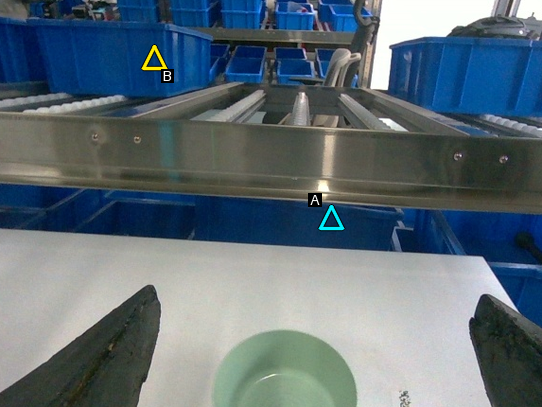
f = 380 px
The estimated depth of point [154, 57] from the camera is 93.6 centimeters.
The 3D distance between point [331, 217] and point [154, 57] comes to 57.7 centimeters.
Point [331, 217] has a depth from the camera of 82.1 centimeters.
